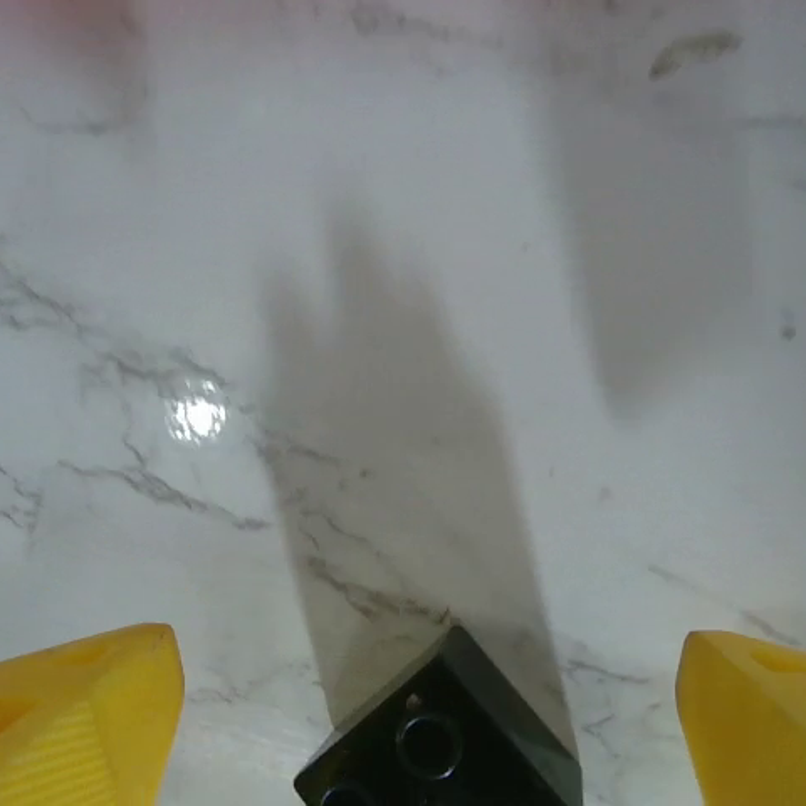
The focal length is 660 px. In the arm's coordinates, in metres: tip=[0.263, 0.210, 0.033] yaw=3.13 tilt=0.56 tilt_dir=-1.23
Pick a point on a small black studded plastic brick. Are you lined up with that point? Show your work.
Small black studded plastic brick: pixel (450, 737)
Where the gripper would land: (431, 662)
Gap right in the picture ≈ 0.003 m
Gap up in the picture ≈ -0.010 m
Picture right, in the arm's axes = (cos(yaw), sin(yaw)) = (cos(3.13), sin(3.13)) = (-1.000, 0.012)
Picture up, in the arm's axes = (-sin(yaw), cos(yaw)) = (-0.012, -1.000)
Move = gap right × picture right + gap up × picture up = 0.003 × (-1.000, 0.012) + (-0.010) × (-0.012, -1.000) = (-0.003, 0.010) m
Target = tip + move = (0.263, 0.210) + (-0.003, 0.010) = (0.260, 0.220) m
Length of the move = √((-0.003)² + 0.010²) = 0.010 m
Lined up (within 0.02 m)? 0.010 < 0.02, so yes
